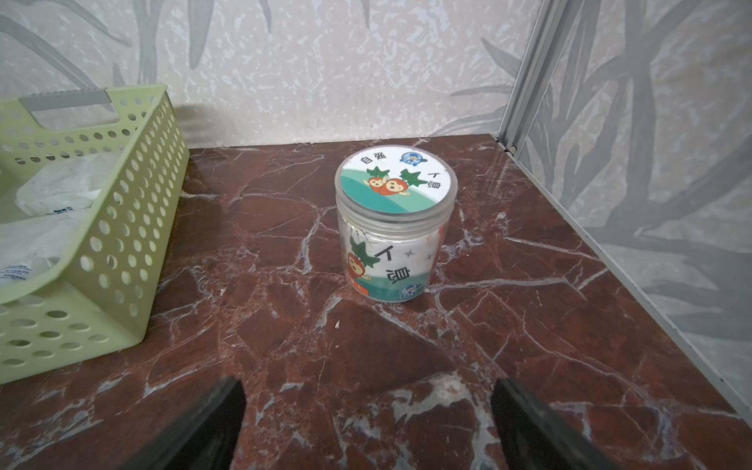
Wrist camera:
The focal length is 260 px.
Moving the green perforated basket at column 74, row 314 the least distance sideways to touch a side border, which border, right or left, would it touch?
Options: left | right
left

Facing the same way as the lens, would the green perforated basket at column 74, row 314 be off to your left or right?
Options: right | left
left

